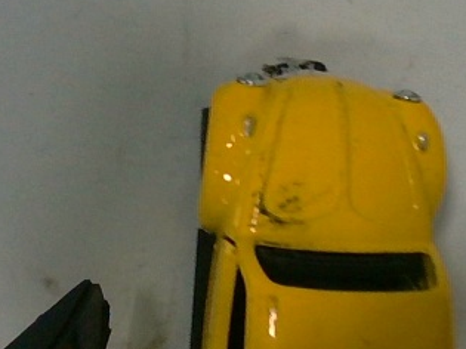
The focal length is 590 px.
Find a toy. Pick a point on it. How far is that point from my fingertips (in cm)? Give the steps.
Where the fingertips would meet: pixel (316, 285), depth: about 10.0 cm
Toy: pixel (321, 326), depth: about 9.3 cm
Ahead = object depth - fingertip depth = 9.3 - 10.0 = -0.7 cm
Right of the fingertips: about 0.0 cm
Down from the fingertips: about 0.5 cm
Distance = sqrt(ahead^2 + right^2 + down^2) = sqrt((-0.7)^2 + 0.0^2 + 0.5^2) = 0.9 cm
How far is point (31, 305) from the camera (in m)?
0.121
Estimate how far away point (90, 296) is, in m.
0.093
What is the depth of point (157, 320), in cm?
12.8
